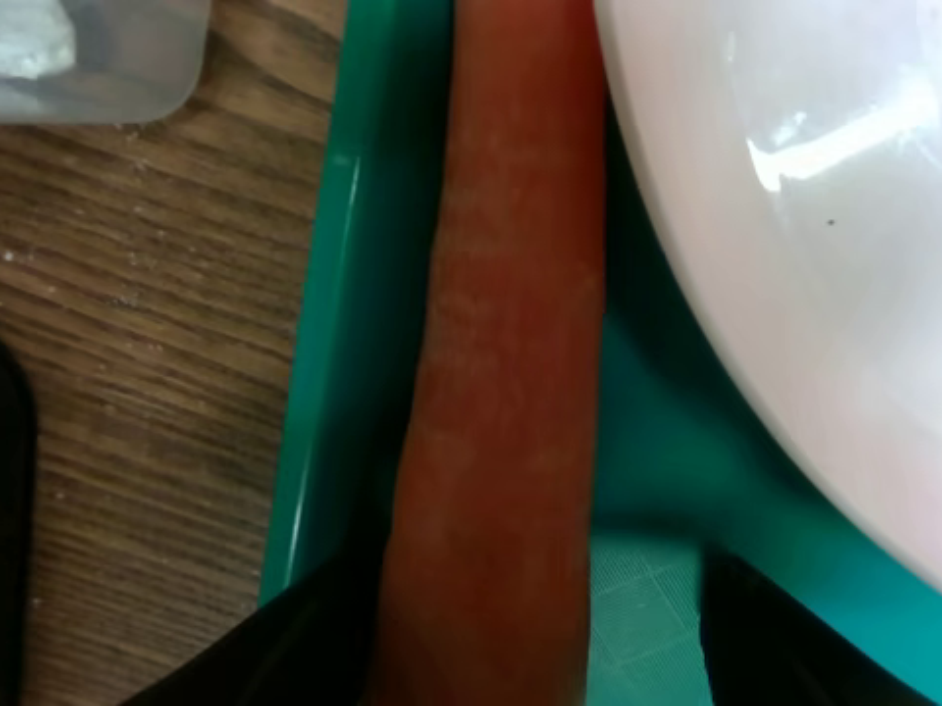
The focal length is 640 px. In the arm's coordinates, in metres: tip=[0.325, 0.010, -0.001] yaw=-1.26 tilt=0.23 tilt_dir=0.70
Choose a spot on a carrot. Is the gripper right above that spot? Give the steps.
Carrot: pixel (481, 644)
Going straight down, the gripper lands at: (535, 580)
Error right in the image ~ -0.003 m
Error up in the image ~ 0.007 m (measured in the arm's xy plane; from this camera angle, the point appears below the landing spot)
Image right, in the arm's axes = (cos(yaw), sin(yaw)) = (cos(-1.26), sin(-1.26)) = (0.306, -0.952)
Image up, in the arm's axes = (-sin(yaw), cos(yaw)) = (0.952, 0.306)
Move = error right * image right + error up * image up = -0.003 * (0.306, -0.952) + 0.007 * (0.952, 0.306) = (0.006, 0.005) m
New position = tip + move = (0.325, 0.010) + (0.006, 0.005) = (0.331, 0.015) m
Length of the move = sqrt(0.006**2 + 0.005**2) = 0.008 m
Lined up (within 0.02 m)? 0.008 < 0.02, so yes
